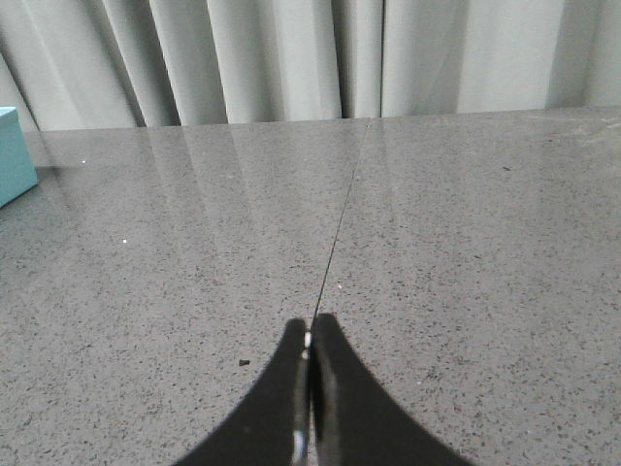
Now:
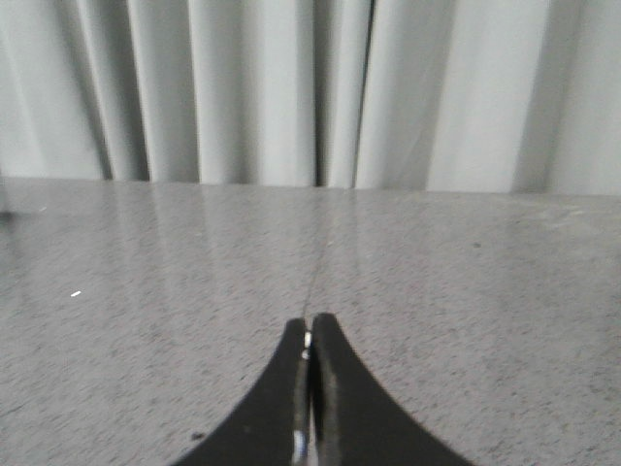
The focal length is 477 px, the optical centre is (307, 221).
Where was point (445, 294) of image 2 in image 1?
[472, 221]
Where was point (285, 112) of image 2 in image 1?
[306, 43]
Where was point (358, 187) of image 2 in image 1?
[385, 116]
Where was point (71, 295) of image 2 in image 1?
[121, 242]
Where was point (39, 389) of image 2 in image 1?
[104, 329]
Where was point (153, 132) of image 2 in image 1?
[178, 75]
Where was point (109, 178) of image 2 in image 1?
[141, 125]
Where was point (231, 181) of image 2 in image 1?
[257, 119]
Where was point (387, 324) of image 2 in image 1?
[414, 254]
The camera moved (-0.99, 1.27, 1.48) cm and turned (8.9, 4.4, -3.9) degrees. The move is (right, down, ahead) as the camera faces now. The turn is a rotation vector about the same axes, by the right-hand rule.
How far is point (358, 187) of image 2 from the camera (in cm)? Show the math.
Same point in image 1: (385, 116)
Lens distortion: small
With the camera's turn undone = (385, 116) rotated by (-8.9, -4.4, 3.9) degrees = (351, 196)
Parallax in y = 196 − 187 = 9 px, too small to triangulate
Estimated depth ≈ 72.1 cm
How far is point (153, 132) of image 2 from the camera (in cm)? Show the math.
Same point in image 1: (178, 75)
Lens distortion: small
With the camera's turn undone = (178, 75) rotated by (-8.9, -4.4, 3.9) degrees = (151, 141)
Parallax in y = 141 − 132 = 9 px, too small to triangulate
Estimated depth ≈ 76.0 cm
